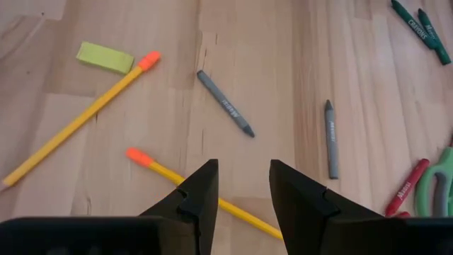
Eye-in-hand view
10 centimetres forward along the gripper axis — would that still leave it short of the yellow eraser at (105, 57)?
yes
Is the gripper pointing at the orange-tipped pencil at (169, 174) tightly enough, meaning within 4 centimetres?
no
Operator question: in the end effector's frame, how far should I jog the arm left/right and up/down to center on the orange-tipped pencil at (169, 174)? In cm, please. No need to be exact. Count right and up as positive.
[-6, -5]
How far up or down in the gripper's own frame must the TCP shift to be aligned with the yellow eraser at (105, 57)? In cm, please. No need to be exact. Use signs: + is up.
4
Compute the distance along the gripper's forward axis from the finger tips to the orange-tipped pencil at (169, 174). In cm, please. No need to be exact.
8
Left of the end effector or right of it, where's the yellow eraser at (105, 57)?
left
